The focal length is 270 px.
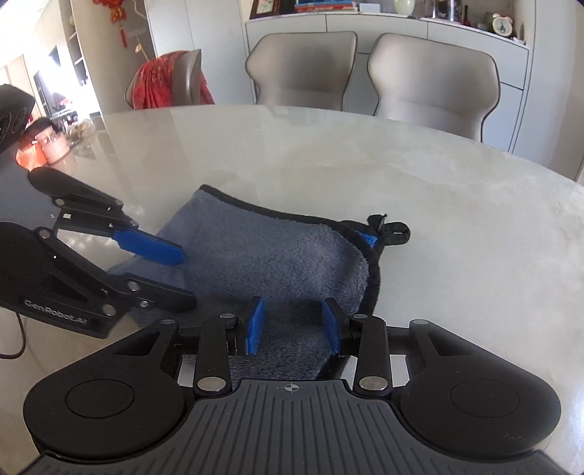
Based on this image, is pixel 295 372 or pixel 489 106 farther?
pixel 489 106

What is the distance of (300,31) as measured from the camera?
91.6cm

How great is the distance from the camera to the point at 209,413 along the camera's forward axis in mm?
47

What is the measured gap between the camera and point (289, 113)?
1.469 ft

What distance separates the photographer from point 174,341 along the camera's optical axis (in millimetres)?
77

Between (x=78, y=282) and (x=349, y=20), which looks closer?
(x=78, y=282)

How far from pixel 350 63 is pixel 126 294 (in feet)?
3.022

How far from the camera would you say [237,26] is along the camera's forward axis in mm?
990

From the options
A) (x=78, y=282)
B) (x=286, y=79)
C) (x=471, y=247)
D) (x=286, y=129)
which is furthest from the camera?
(x=286, y=79)

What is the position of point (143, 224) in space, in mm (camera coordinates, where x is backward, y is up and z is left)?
(-273, 21, 173)

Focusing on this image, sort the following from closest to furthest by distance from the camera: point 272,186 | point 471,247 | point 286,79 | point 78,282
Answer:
point 78,282
point 471,247
point 272,186
point 286,79

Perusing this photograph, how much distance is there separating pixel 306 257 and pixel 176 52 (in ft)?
3.940

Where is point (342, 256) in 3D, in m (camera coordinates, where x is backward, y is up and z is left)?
(-0.190, -0.010, -0.032)

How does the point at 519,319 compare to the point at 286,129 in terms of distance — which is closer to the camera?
the point at 519,319

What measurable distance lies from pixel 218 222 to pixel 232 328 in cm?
14.5

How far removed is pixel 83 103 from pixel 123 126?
2.613 metres

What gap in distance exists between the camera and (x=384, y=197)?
265 millimetres

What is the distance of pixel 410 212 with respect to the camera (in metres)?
0.245

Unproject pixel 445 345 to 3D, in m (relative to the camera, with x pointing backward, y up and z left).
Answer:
(-0.071, -0.032, -0.046)

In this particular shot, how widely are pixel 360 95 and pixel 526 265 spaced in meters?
1.001

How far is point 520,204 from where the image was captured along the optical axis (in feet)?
0.789

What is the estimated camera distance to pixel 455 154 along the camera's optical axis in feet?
1.045

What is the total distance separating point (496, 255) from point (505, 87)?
963 mm
